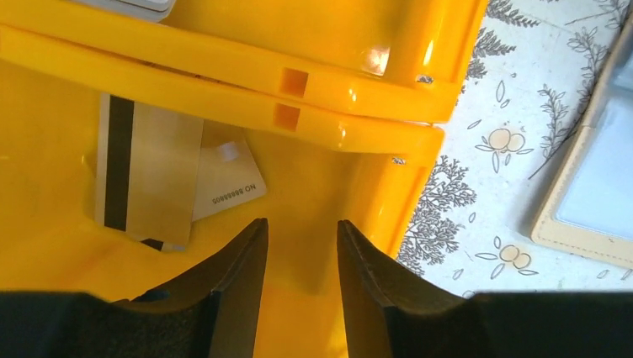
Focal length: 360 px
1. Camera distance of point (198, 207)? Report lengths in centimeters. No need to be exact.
19 centimeters
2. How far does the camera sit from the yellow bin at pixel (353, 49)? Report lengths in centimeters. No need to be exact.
16 centimeters
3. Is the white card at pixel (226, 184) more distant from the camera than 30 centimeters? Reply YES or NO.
NO
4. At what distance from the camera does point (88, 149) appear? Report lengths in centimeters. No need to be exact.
18 centimeters
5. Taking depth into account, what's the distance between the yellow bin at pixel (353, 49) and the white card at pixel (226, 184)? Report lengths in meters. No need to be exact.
0.09 meters
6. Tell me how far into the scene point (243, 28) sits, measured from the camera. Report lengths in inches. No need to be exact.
6 inches
